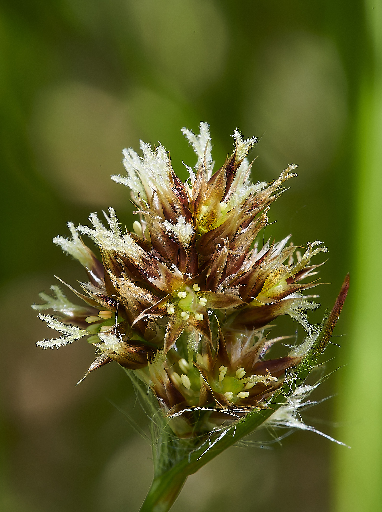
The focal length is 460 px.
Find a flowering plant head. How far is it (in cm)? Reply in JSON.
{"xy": [189, 287], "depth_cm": 2.1}
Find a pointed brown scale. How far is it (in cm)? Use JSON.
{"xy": [262, 314], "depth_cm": 2.3}
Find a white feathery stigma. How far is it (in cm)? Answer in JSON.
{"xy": [63, 329], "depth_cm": 2.2}
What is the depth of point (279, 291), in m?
0.023
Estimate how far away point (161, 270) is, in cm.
2.1
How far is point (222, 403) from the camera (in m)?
0.021
